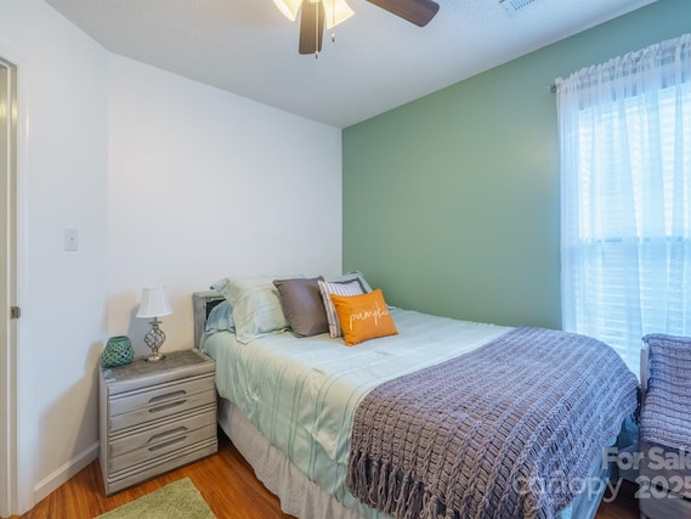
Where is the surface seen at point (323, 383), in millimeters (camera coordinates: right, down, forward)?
(-92, 514, 1323)

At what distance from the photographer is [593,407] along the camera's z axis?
1230 mm

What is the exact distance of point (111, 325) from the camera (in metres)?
2.05

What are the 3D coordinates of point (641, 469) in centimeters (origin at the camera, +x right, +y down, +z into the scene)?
(120, 85, 132)

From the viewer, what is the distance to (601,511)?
5.20 feet

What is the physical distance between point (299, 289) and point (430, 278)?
3.83 ft

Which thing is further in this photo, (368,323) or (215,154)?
(215,154)

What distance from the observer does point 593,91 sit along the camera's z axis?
1.88m

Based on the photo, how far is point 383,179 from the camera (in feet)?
10.1

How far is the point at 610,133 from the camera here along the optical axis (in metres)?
1.84

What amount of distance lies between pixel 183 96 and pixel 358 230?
1.88m

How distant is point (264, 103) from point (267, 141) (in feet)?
1.06

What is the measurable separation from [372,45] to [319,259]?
6.24ft

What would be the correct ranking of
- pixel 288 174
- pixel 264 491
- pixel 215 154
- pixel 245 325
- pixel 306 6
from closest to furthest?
pixel 306 6, pixel 264 491, pixel 245 325, pixel 215 154, pixel 288 174

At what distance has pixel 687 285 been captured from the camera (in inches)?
63.5

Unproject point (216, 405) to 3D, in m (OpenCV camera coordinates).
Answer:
(-0.83, 0.93, 2.02)

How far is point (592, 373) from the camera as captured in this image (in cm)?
138

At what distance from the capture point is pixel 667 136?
66.3 inches

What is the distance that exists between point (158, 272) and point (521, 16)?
2.77m

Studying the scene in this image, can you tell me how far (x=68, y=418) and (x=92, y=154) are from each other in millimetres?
1523

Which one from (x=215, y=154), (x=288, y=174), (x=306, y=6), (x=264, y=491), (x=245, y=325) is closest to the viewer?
(x=306, y=6)

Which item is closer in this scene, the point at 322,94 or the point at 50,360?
the point at 50,360

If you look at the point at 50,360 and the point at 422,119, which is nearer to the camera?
the point at 50,360
